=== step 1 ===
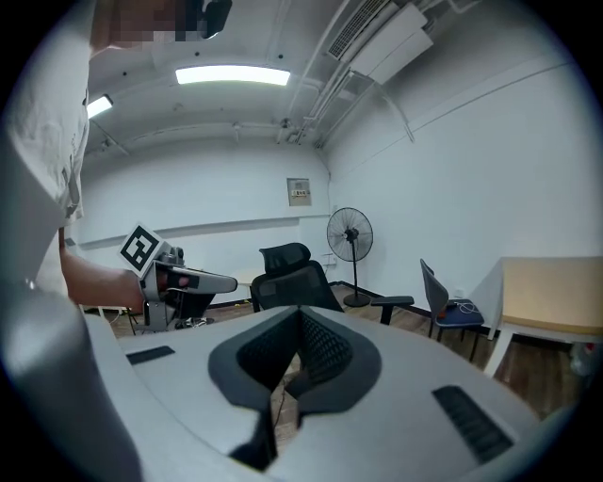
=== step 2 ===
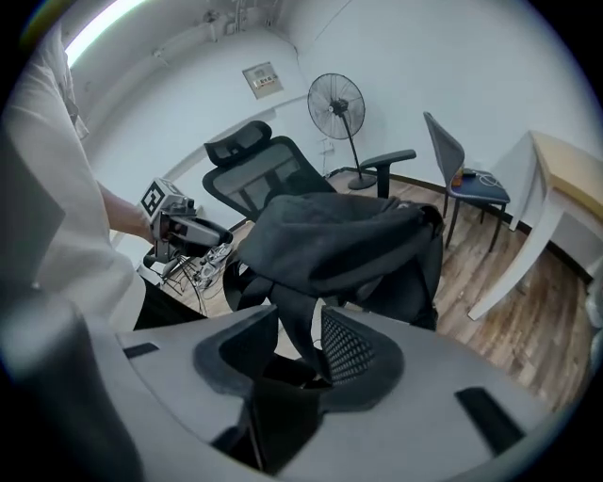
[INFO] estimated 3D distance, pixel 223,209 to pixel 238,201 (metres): 2.1
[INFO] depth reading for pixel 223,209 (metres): 2.3
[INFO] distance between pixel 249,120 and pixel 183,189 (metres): 1.5
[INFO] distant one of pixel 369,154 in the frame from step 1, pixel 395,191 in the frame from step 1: pixel 369,154 in the frame from step 1
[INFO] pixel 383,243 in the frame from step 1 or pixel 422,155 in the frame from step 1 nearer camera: pixel 422,155 in the frame from step 1
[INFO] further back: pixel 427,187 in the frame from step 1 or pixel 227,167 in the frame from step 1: pixel 227,167 in the frame from step 1
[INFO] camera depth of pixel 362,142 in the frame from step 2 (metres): 1.7
